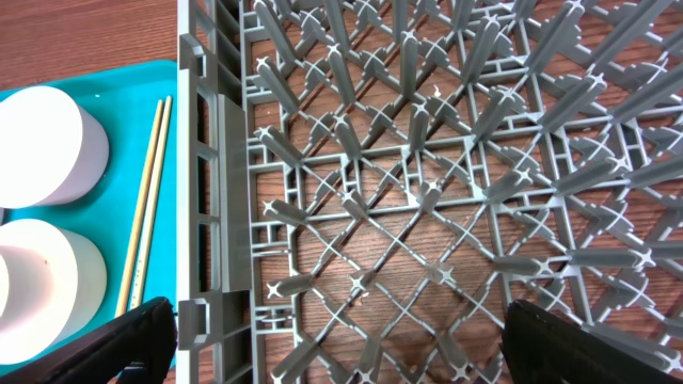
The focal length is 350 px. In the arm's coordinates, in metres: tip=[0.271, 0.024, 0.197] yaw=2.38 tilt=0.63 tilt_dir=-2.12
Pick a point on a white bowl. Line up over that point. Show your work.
White bowl: pixel (53, 138)
Spot straight below the gripper: (375, 276)
Gap right in the picture: about -0.293 m
Gap up in the picture: about 0.121 m
Picture right, in the arm's axes = (cos(yaw), sin(yaw)) = (cos(2.38), sin(2.38)) = (-0.724, 0.690)
Picture up, in the arm's axes = (-sin(yaw), cos(yaw)) = (-0.690, -0.724)
Move = gap right * picture right + gap up * picture up = -0.293 * (-0.724, 0.690) + 0.121 * (-0.690, -0.724) = (0.129, -0.290) m
New position = tip + move = (0.271, 0.024) + (0.129, -0.290) = (0.400, -0.266) m
Length of the move = sqrt(0.129^2 + (-0.290)^2) = 0.317 m
Lined up to begin with (within 0.02 m)? 0.317 >= 0.02, so no
